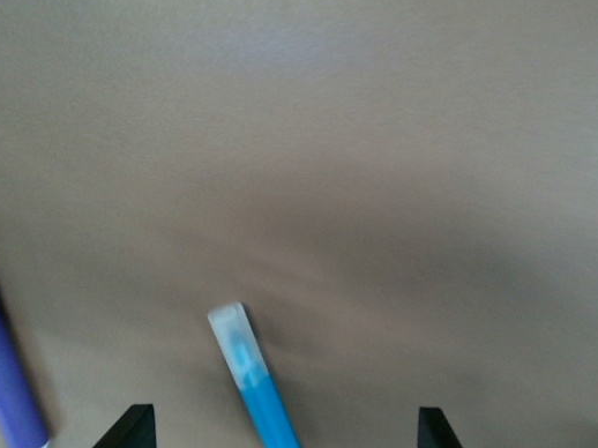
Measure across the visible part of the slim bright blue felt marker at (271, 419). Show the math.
Actual span ≈ 1.6 cm
Opposite edges: (255, 426), (287, 413)
Span in pixels = √((287 − 255)² + (426 − 413)²) = 35 px
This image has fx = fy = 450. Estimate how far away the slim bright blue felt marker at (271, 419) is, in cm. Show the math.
Depth = focal length × actual span ÷ span in pixels = 450 × 1.6 ÷ 35 = 20.6 cm
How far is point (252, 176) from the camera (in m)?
0.173
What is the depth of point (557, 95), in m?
0.162
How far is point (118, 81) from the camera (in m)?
0.162
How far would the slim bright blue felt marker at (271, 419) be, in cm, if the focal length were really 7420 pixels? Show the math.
Depth = focal length × actual span ÷ span in pixels = 7420 × 1.6 ÷ 35 = 339.2 cm
